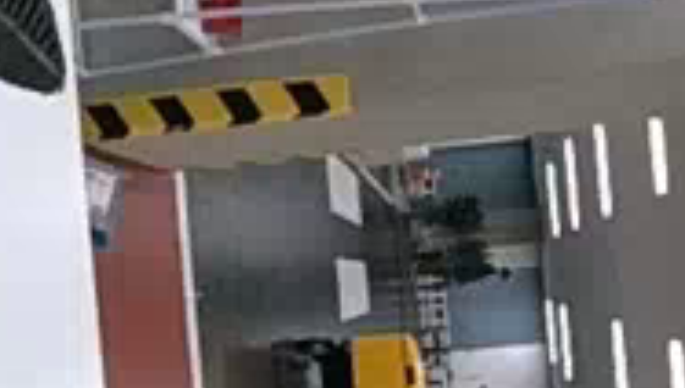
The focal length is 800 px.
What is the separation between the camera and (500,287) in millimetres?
9692

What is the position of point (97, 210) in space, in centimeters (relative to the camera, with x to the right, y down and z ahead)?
(-64.1, 4.7, 211.2)

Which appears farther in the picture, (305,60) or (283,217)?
(283,217)

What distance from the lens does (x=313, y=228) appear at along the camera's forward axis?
5.946 m

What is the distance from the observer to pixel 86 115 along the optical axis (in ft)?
7.413

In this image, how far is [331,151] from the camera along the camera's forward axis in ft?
9.303

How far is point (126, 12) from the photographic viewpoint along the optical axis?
2280 mm

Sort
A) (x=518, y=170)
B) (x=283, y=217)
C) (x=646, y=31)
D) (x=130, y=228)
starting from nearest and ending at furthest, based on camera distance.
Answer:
(x=646, y=31) → (x=130, y=228) → (x=283, y=217) → (x=518, y=170)

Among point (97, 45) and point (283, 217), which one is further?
point (283, 217)

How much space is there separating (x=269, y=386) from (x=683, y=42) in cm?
289.4

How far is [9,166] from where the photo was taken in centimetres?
47.7

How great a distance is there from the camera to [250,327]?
3966 millimetres

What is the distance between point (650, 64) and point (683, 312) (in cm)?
445.3

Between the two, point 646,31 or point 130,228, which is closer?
point 646,31

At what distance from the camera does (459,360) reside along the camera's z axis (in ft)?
31.644

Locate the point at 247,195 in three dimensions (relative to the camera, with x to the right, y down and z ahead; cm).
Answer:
(-49.3, 1.7, 420.5)

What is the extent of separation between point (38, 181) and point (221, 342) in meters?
3.092

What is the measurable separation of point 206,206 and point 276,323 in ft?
4.013

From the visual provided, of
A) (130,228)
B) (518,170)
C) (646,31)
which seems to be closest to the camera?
(646,31)

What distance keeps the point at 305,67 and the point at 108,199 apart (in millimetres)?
630

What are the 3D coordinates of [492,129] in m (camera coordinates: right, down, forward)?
(0.505, -0.211, 2.678)

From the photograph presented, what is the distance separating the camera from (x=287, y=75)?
2.175 metres

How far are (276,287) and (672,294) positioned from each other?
3.396 m
